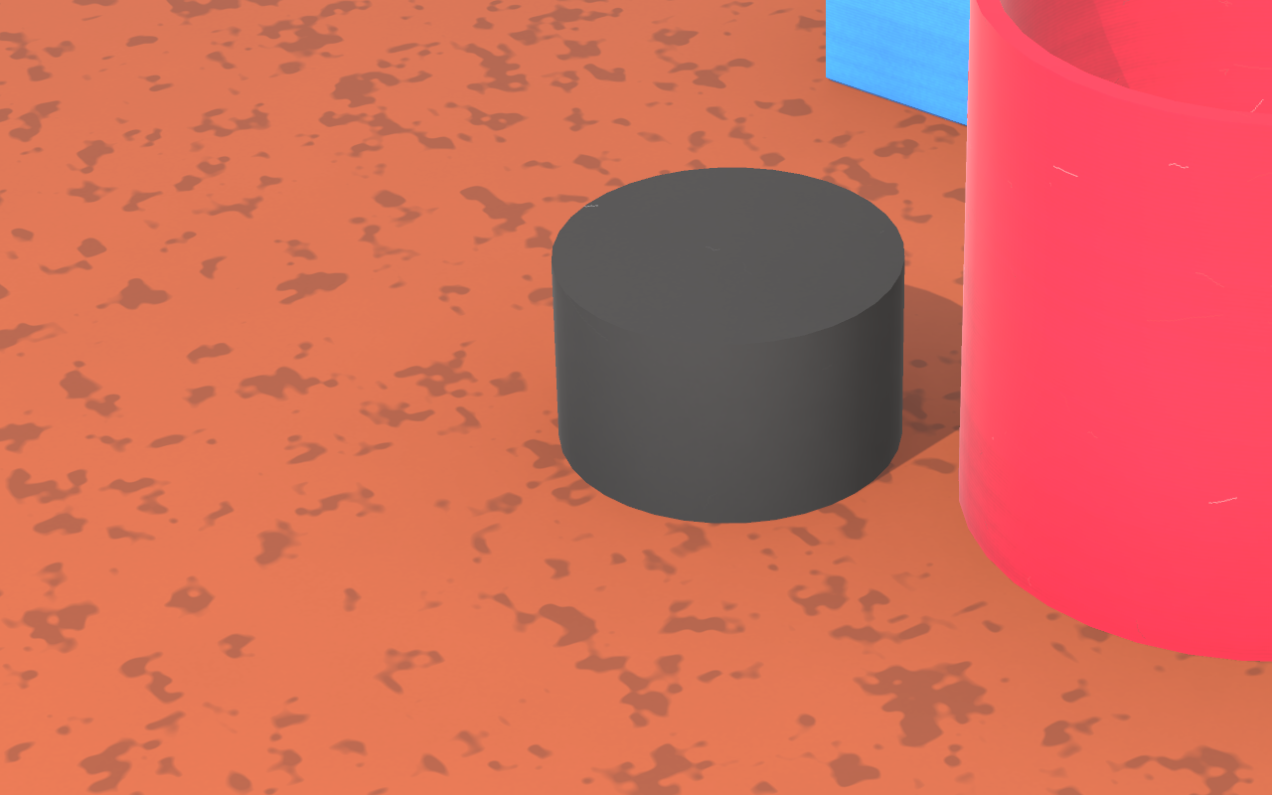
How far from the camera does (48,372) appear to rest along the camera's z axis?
57.2 centimetres

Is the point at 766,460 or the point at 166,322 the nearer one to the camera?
the point at 766,460

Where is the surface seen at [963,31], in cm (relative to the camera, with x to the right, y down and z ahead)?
(5.4, -6.0, 62.1)

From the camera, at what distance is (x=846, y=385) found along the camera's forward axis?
0.53 meters

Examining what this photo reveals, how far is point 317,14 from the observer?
26.47 inches

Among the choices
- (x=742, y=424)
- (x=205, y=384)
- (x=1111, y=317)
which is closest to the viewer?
(x=1111, y=317)

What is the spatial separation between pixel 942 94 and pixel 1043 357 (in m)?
0.14

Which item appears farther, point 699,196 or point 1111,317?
point 699,196

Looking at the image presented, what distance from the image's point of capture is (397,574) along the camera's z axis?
52.4 cm

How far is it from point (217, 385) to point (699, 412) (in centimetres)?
8.4

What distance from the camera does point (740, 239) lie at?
54.1 centimetres

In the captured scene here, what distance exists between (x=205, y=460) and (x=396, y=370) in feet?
0.12

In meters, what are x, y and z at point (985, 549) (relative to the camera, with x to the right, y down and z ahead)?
(0.048, 0.021, 0.524)

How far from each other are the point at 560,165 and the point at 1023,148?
0.499 feet

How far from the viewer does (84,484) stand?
0.55 metres

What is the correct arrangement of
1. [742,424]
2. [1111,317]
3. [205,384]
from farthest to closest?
[205,384], [742,424], [1111,317]

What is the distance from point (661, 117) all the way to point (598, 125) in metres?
0.01

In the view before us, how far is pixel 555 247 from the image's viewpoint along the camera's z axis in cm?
54.0

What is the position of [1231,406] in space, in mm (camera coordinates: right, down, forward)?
(76, 1, 482)

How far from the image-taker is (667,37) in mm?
661

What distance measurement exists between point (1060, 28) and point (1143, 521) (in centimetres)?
7.5

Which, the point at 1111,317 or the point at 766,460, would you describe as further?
the point at 766,460

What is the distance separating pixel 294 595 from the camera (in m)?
0.52
